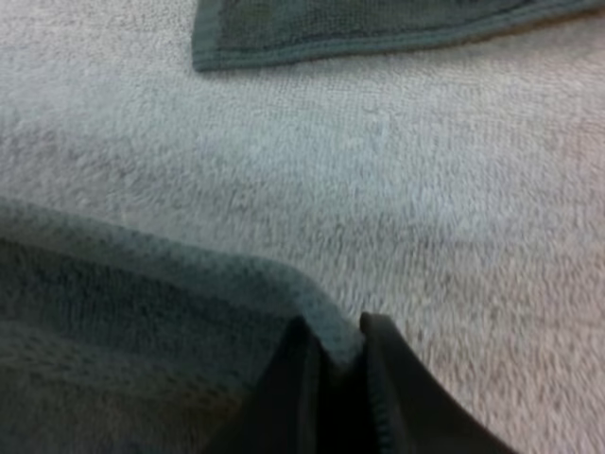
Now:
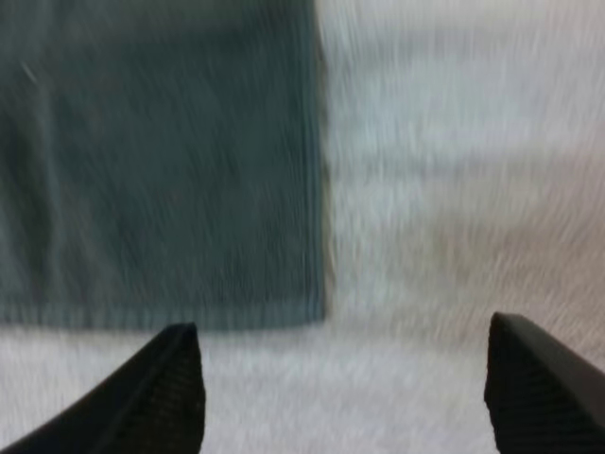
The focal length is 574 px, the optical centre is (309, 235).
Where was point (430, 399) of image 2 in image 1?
out of view
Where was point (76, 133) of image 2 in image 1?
out of view
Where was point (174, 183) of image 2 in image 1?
out of view
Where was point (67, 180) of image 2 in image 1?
out of view
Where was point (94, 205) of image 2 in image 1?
out of view
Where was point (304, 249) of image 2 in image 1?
out of view
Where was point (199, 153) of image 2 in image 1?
out of view
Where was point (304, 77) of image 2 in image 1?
out of view
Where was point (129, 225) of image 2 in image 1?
out of view
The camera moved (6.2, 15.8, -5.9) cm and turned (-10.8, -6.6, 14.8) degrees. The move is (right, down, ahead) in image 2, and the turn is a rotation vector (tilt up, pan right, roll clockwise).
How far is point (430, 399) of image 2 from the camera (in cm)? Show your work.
Same point in image 1: out of view, so can't triangulate
Depth ≈ 24.1 cm
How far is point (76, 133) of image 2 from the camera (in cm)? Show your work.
Same point in image 1: out of view, so can't triangulate
Depth ≈ 29.9 cm
